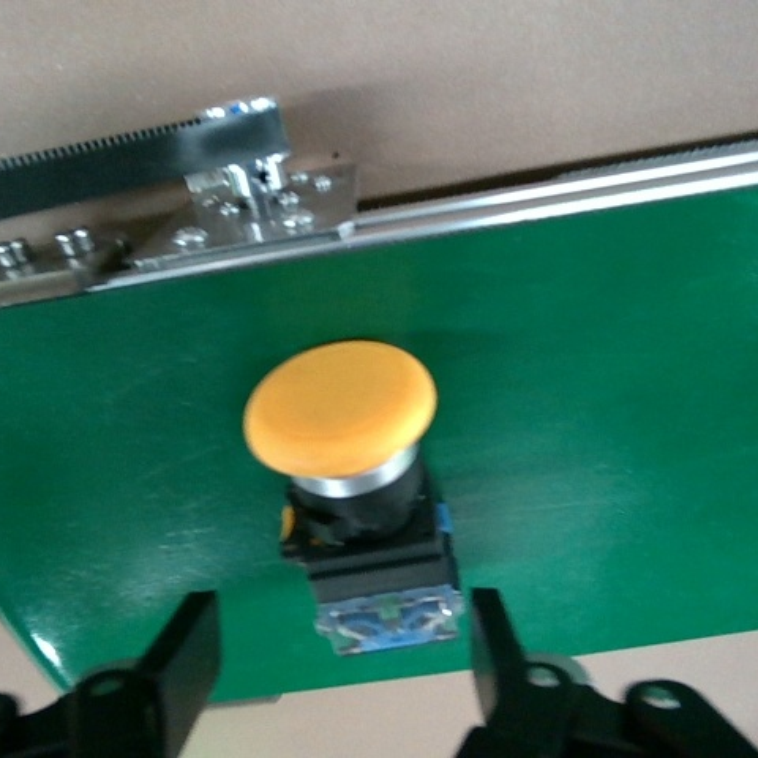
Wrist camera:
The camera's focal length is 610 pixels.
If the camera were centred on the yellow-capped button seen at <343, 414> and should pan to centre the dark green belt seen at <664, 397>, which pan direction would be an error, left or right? left
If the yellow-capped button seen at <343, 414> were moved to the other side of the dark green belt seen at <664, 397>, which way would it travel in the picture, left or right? right
